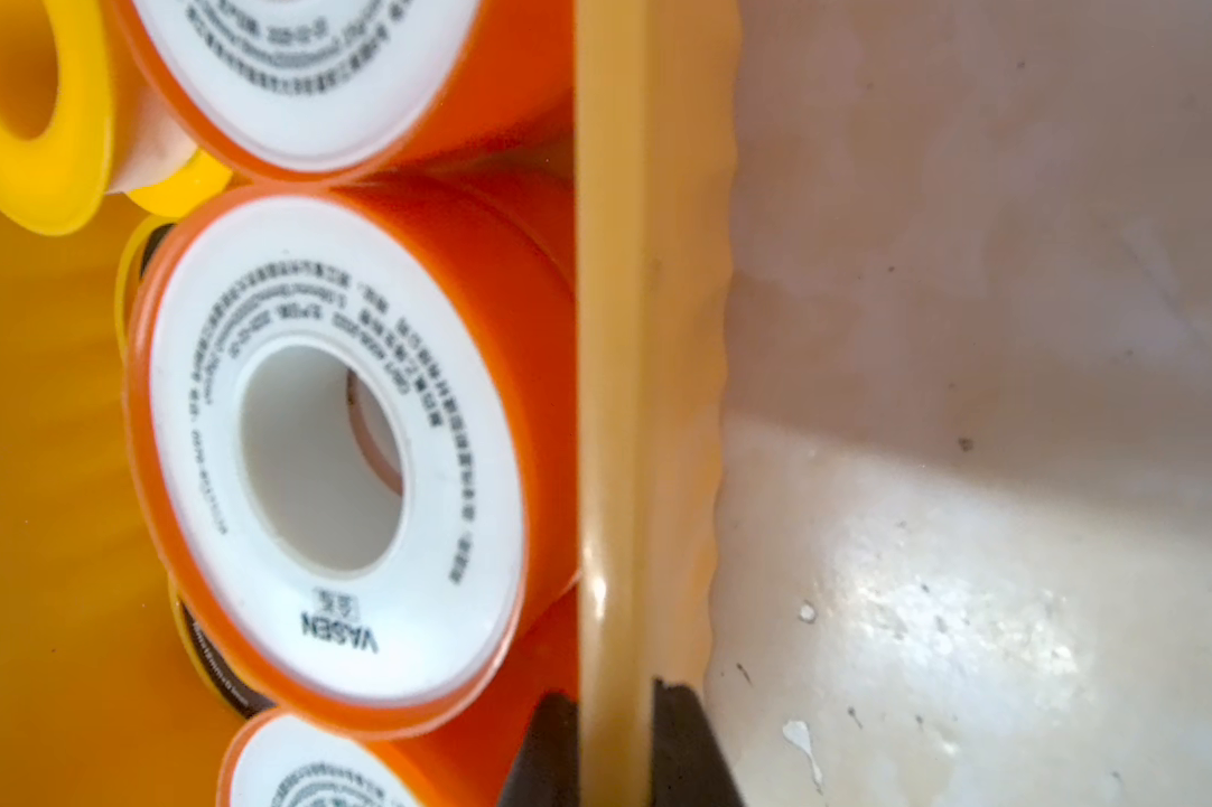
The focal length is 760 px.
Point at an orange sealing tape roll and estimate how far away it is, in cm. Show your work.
Location: (352, 325)
Edges: (346, 188), (358, 737)
Span in pixels = sqrt((358 - 346)^2 + (737 - 188)^2) = 549 px
True span ≈ 7.4 cm
Depth = focal length * true span / span in pixels = 760 * 7.4 / 549 = 10.2 cm
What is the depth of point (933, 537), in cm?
11.8
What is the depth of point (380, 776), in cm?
11.3
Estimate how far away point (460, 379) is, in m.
0.095
